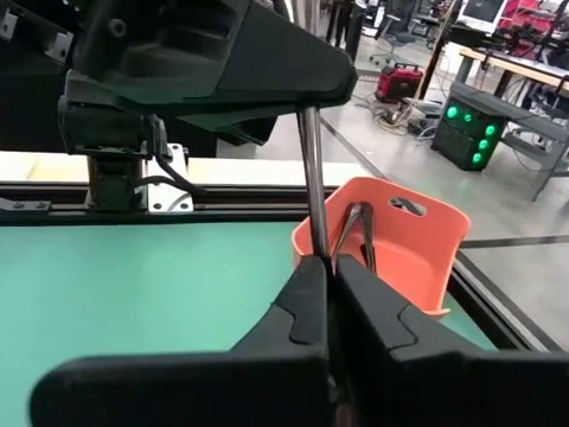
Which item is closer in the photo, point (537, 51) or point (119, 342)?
point (119, 342)

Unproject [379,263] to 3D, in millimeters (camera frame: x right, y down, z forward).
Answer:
(113, 59, 455)

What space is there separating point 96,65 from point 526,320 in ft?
6.47

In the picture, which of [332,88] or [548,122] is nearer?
[332,88]

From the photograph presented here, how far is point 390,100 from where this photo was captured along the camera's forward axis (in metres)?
4.09

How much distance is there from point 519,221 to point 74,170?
8.744ft

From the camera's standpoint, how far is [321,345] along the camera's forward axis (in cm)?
6.1

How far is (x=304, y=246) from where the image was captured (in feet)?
1.17

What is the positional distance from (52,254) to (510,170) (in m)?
3.58

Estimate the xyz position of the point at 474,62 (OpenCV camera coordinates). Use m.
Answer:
(1.680, -1.335, 3.377)

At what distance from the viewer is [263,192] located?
0.52 m

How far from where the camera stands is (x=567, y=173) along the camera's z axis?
9.382ft

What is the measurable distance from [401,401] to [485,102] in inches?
137.69

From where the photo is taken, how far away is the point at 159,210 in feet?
1.45

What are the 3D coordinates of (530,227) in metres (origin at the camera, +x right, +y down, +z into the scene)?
(1.556, 0.086, 2.412)

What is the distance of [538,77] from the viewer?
267.6cm

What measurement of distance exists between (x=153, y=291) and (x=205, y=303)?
5.0 cm

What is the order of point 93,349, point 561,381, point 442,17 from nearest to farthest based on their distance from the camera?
point 561,381 → point 93,349 → point 442,17

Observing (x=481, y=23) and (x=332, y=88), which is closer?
(x=332, y=88)

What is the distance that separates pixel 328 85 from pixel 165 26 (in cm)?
5.8

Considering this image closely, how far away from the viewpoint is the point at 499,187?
9.439ft

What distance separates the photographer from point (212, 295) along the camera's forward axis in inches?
14.47

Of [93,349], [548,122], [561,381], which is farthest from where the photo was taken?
[548,122]
